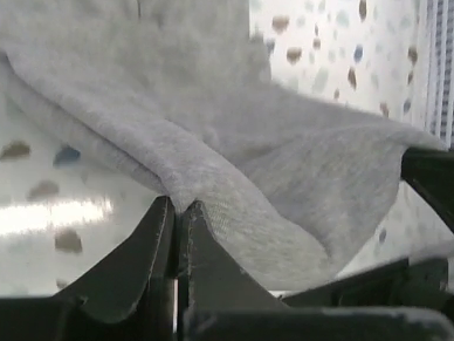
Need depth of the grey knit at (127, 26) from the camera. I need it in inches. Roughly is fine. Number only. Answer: 12
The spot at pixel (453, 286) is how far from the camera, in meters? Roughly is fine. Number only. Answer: 0.59
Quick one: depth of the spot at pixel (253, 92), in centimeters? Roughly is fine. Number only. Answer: 35
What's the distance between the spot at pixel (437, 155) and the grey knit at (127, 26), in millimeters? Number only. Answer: 205
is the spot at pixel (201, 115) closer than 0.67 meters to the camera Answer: Yes
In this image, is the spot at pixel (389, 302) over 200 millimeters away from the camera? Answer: Yes
